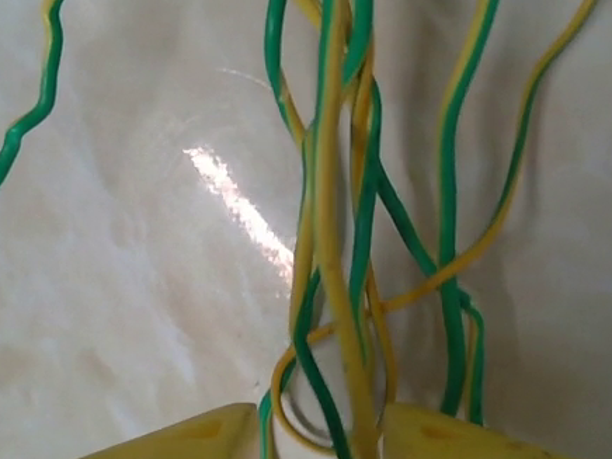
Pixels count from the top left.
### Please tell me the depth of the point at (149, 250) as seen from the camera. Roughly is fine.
Somewhere near 120 mm.

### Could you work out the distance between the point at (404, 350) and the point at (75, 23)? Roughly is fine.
Somewhere around 96 mm.

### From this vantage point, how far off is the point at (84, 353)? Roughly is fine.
The depth is 132 mm.

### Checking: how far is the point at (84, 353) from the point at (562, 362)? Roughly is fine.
It comes to 104 mm.

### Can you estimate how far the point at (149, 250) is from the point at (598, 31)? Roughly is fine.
I'd say 94 mm.

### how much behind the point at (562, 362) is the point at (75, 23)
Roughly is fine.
Around 24 mm deeper.

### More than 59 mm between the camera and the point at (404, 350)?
Yes.

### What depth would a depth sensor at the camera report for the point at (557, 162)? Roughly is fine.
I'd say 89 mm.

